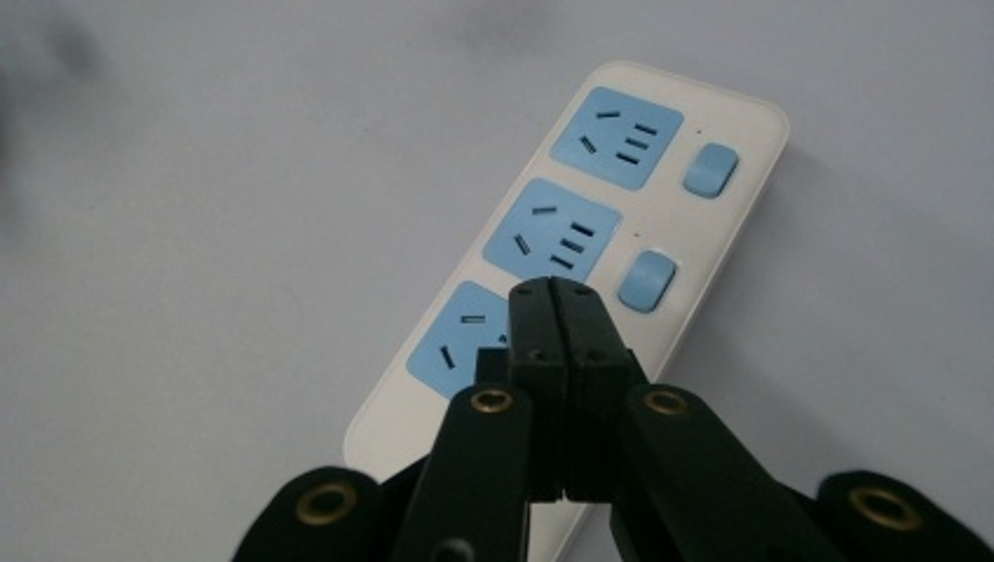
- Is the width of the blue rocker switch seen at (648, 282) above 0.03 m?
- No
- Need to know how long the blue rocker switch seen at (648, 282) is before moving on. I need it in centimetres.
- Roughly 1.8 cm
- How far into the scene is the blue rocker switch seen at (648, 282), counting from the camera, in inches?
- Roughly 5.7 in
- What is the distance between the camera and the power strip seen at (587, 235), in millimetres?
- Roughly 157 mm
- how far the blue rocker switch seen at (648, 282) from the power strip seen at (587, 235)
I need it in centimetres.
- Roughly 2.4 cm
